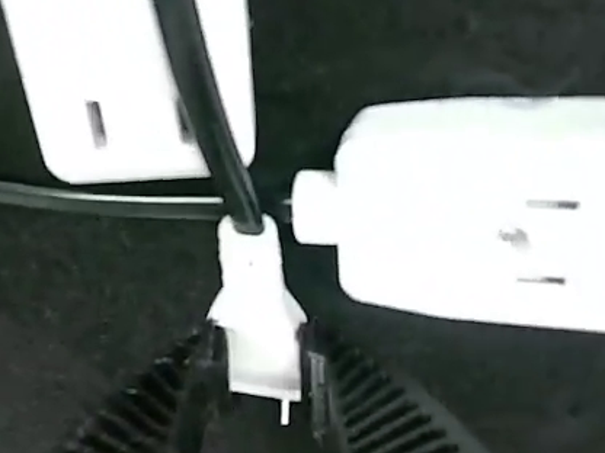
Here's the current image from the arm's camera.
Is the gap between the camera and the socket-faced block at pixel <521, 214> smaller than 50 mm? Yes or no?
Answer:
no
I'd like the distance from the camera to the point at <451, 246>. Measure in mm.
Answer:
92 mm
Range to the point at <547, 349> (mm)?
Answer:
117 mm
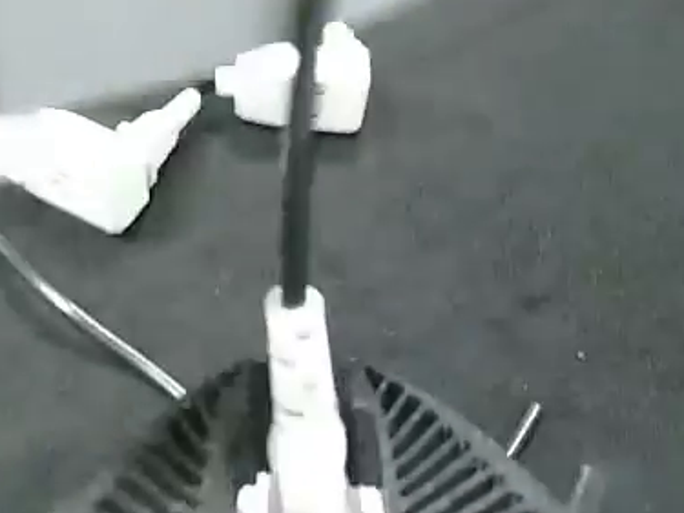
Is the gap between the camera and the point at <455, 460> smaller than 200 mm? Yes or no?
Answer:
yes
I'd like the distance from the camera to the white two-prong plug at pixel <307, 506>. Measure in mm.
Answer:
129 mm
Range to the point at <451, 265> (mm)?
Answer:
291 mm
